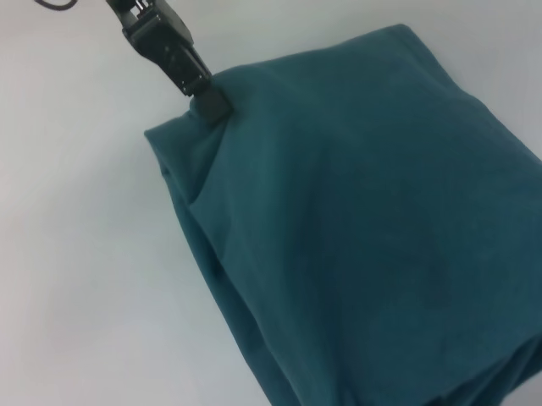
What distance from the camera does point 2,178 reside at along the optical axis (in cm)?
42.8

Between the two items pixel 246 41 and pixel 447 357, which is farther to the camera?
pixel 246 41

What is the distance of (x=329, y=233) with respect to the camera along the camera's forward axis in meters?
0.325

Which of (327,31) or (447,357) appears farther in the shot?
(327,31)

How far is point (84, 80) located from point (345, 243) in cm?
30.2

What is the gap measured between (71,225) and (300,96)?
20.0 centimetres

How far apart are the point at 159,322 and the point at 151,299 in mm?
19

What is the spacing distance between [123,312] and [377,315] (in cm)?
17.4

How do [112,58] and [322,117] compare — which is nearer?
[322,117]

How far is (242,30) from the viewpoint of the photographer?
47.7 centimetres

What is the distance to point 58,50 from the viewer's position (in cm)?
49.8

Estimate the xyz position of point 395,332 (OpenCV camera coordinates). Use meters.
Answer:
(0.068, 0.073, 0.293)

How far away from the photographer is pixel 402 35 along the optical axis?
43.1cm

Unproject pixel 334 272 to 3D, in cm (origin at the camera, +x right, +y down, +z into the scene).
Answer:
(3.5, 4.2, 31.2)

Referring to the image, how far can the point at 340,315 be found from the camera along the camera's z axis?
298mm

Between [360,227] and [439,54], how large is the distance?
7.69 inches

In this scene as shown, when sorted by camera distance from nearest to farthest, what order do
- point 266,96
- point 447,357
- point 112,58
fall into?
point 447,357 < point 266,96 < point 112,58

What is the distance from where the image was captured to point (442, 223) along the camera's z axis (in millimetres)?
326

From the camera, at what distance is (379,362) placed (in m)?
0.286

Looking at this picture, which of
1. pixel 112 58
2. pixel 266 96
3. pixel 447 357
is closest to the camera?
pixel 447 357

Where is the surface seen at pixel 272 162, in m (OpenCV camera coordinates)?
(-0.003, -0.027, 0.338)

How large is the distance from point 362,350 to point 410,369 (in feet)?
0.088

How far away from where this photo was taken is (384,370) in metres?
0.284
